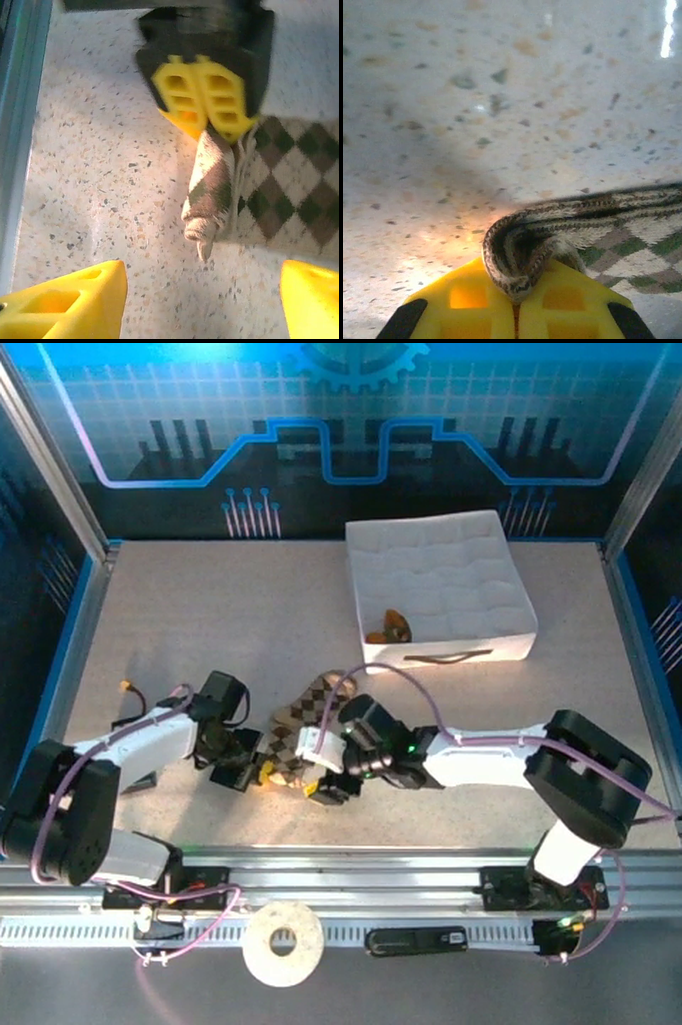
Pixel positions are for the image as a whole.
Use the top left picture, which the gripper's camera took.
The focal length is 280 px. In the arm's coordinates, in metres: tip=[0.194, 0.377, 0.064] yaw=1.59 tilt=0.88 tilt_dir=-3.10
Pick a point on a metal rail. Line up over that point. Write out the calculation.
Metal rail: at (8, 141)
Going straight down, the gripper lands at: (206, 282)
Error right in the image ≈ -0.131 m
Error up in the image ≈ 0.089 m
Image right, in the arm's axes = (cos(yaw), sin(yaw)) = (cos(1.59), sin(1.59)) = (-0.019, 1.000)
Image up, in the arm's axes = (-sin(yaw), cos(yaw)) = (-1.000, -0.019)
Move = error right × image right + error up × image up = -0.131 × (-0.019, 1.000) + 0.089 × (-1.000, -0.019) = (-0.087, -0.133) m
New position = tip + move = (0.194, 0.377) + (-0.087, -0.133) = (0.107, 0.244) m
Length of the move = √((-0.087)² + (-0.133)²) = 0.159 m
Lined up before the move (within 0.02 m)? 0.159 ≥ 0.02, so no
